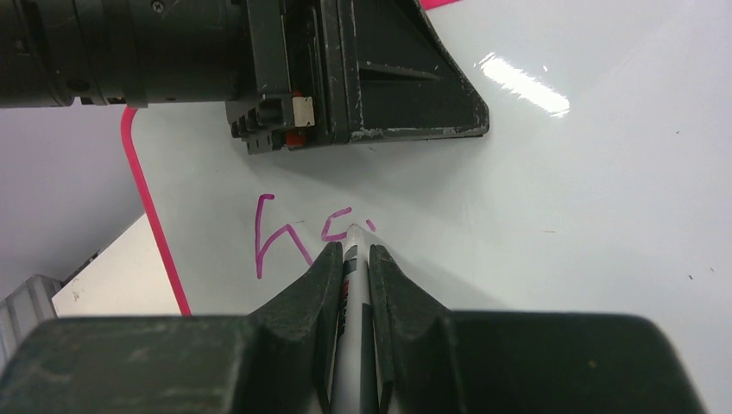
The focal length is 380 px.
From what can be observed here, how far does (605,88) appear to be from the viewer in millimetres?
158

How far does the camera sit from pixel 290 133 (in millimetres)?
136

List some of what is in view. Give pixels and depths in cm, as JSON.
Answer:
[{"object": "marker", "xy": [356, 289], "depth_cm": 11.0}]

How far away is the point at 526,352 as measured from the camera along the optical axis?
0.03 meters

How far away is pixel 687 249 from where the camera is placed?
0.536 ft

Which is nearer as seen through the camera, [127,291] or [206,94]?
[206,94]

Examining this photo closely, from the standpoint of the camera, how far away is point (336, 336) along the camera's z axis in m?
0.09

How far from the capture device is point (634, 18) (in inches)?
6.05

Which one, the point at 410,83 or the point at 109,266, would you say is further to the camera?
the point at 109,266

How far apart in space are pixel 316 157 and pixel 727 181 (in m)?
0.18

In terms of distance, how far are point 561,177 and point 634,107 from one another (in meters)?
0.04

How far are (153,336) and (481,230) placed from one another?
165 mm

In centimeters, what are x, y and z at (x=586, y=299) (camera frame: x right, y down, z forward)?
(10.5, 4.4, 17.5)

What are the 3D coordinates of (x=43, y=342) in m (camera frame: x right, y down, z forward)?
(-0.027, 0.012, 0.032)

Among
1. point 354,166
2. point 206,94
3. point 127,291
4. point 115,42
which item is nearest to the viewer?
point 115,42

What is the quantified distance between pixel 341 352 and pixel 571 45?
0.516 feet

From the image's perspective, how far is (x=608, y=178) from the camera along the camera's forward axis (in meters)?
0.16

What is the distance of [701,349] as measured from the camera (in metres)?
0.17
